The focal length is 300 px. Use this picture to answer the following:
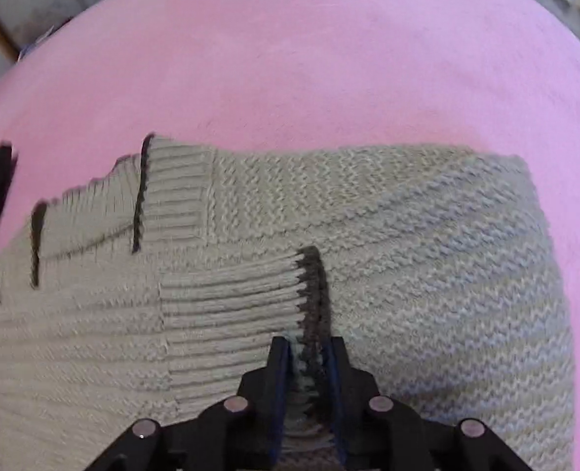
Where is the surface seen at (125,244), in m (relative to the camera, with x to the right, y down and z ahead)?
(-0.101, 0.003, 0.167)

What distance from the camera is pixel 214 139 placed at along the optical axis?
0.630ft

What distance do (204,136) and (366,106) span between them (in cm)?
10.9

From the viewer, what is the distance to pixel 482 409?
7.8 cm

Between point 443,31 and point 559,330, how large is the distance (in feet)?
0.880

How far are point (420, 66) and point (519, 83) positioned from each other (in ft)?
0.287

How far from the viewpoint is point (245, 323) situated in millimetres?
110

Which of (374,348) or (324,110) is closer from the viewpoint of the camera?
(374,348)

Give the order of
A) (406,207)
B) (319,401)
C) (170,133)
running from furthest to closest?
(170,133), (406,207), (319,401)

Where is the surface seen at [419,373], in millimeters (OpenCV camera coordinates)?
(46, 48, 92)

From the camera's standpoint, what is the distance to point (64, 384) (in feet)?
0.363

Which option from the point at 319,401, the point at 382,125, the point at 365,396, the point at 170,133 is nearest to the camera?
the point at 365,396

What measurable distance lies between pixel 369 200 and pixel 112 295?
12.7cm

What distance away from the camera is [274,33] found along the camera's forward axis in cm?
24.5

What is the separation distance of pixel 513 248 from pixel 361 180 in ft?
0.239

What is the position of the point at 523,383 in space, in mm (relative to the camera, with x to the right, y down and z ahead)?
(83, 51, 74)

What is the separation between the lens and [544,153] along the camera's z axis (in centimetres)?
14.2

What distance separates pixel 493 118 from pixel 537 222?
105 millimetres

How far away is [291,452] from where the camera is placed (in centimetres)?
8.9

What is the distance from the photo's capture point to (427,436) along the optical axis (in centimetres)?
5.5

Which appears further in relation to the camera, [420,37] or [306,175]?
[420,37]

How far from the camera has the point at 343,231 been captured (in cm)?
12.2

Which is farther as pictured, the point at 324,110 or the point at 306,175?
the point at 324,110
